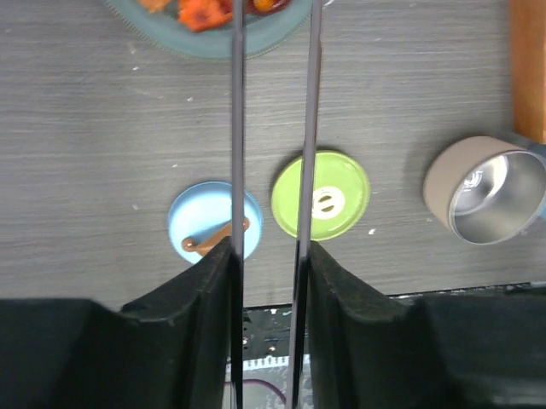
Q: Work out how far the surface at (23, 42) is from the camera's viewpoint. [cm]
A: 29.2 centimetres, roughly.
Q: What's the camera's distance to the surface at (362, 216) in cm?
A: It's about 42.8 centimetres away.
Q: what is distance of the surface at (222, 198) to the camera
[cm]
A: About 36.6 centimetres from the camera.
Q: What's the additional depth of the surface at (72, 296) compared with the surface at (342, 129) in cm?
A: The surface at (72, 296) is 5.7 centimetres farther back.
